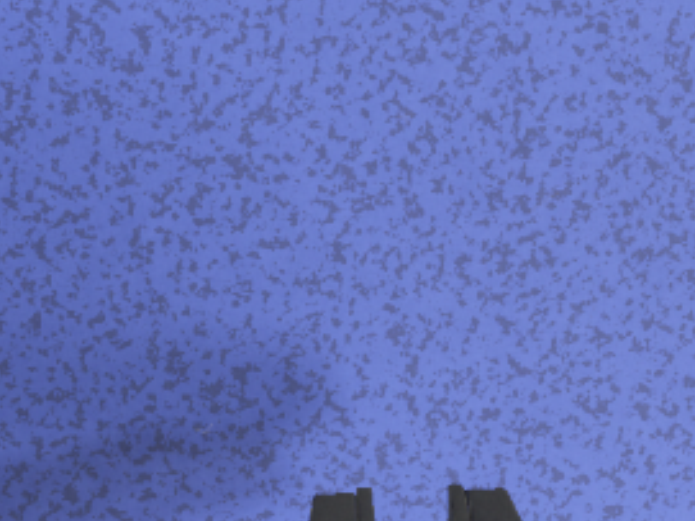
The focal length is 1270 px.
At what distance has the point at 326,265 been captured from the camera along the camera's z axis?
16.6 centimetres

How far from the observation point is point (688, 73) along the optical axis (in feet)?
0.551

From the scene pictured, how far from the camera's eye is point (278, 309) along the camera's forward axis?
0.544 feet

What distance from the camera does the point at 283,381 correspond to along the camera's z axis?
168 millimetres

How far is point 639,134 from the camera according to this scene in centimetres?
16.9

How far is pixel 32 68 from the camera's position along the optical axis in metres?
0.154

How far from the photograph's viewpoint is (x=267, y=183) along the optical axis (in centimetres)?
16.2
